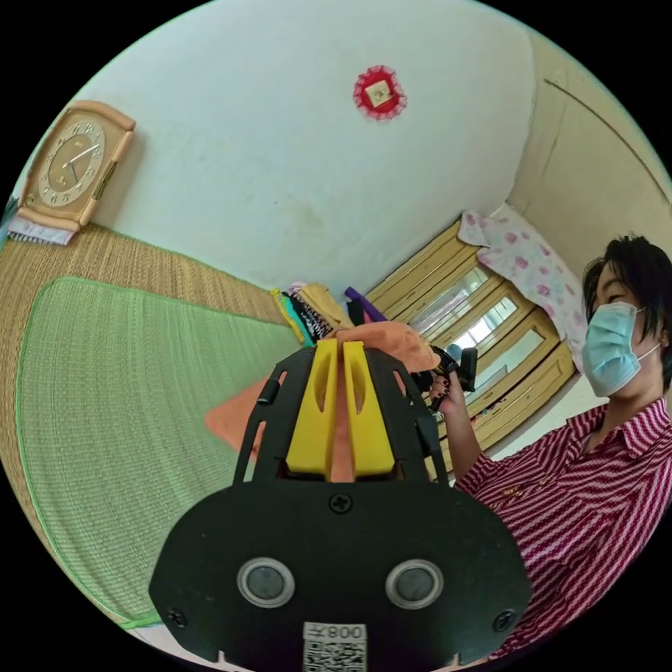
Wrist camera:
Question: Which is further into the scene, point 315,290 or point 467,329?
Answer: My answer is point 467,329.

Question: Say whether point 274,454 is located less than 100 millimetres from the camera that shot this. Answer yes or no.
Answer: yes

Question: Can you measure point 274,454 to point 384,456? A rough figure will do.
Answer: They're about 38 millimetres apart.

Question: Of point 406,215 and point 309,339, which lies nearer to the camera?
Answer: Point 309,339 is nearer the lens.

Question: Distance to point 375,163 exceeds distance to point 384,456 by how much? A rough figure will do.
Answer: By about 627 millimetres.

Question: What's the spatial distance between point 375,163 and point 406,215? A rough figure will do.
Answer: Approximately 497 millimetres.

